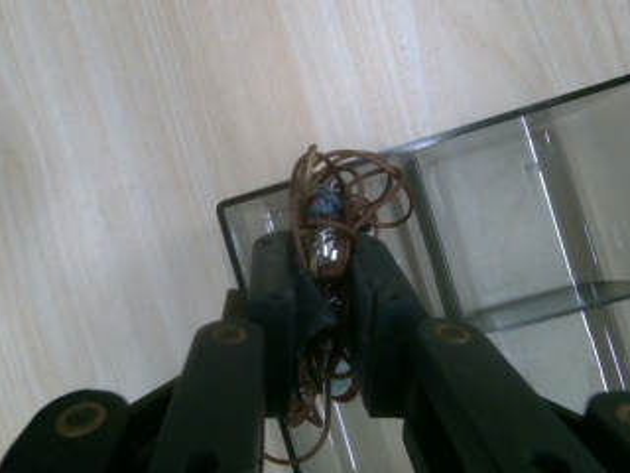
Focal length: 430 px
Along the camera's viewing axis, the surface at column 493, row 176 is 16.4 cm out.
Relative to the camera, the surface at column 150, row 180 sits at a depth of 16.8 cm.
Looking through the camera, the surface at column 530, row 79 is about 16.5 cm away.
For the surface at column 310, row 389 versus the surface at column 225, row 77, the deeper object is the surface at column 225, row 77.
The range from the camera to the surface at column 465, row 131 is 14.8 cm.
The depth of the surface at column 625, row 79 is 16.0 cm.
